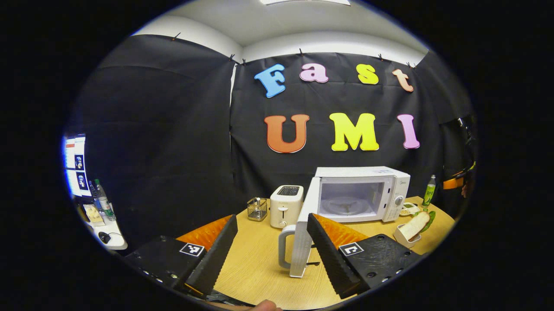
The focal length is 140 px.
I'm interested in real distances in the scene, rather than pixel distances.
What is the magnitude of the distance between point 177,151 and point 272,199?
0.618 meters

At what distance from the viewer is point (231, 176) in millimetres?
974

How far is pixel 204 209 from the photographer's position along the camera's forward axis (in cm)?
77.6

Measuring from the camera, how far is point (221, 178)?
2.973 feet

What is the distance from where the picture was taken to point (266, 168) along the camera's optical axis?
96.8 centimetres

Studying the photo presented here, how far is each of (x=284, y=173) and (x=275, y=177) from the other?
0.074 m

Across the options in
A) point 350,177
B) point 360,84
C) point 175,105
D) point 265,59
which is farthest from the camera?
point 265,59

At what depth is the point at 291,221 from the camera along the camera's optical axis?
1.578 feet

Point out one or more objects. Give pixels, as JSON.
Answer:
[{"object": "lit screen", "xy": [74, 166]}, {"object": "small white shelf", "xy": [111, 237]}, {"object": "wooden table", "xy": [259, 264]}, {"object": "ceiling light", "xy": [273, 1]}]

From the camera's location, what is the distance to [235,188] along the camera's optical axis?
0.998 m

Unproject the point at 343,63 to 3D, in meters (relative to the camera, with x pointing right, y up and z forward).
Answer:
(0.550, 0.877, 0.777)

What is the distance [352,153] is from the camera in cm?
82.2

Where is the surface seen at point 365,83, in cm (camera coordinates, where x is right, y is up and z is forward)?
(69.1, 65.9, 75.4)

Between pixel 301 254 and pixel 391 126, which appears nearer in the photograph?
pixel 301 254

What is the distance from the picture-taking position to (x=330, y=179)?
451mm

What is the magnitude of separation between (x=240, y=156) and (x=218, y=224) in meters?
0.919

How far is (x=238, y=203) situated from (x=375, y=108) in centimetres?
132.4
